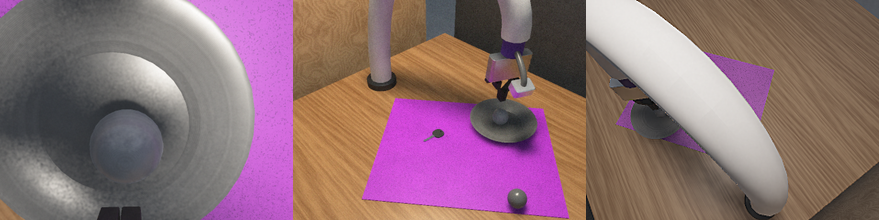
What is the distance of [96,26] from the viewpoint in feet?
0.445

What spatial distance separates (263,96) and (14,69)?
0.157 metres

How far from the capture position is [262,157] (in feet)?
0.583

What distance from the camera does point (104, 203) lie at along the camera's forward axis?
17.7 cm

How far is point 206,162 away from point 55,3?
133mm

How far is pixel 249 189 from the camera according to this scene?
0.611 ft

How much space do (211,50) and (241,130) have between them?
0.054 m

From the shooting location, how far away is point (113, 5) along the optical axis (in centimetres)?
12.9

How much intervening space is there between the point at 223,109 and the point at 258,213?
0.335 feet

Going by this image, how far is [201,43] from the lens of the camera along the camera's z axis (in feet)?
0.449

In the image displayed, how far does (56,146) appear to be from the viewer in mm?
165

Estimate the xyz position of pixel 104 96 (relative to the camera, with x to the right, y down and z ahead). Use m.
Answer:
(-0.027, -0.009, 0.155)

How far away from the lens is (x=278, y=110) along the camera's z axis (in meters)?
0.166

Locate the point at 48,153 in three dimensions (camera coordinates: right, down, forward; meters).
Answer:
(-0.068, 0.030, 0.167)

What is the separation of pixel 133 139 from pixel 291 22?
12.1 cm

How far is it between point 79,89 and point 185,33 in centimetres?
7.3

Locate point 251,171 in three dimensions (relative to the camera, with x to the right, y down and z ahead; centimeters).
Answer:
(7.8, 4.6, 18.1)

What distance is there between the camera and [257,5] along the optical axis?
0.145 metres
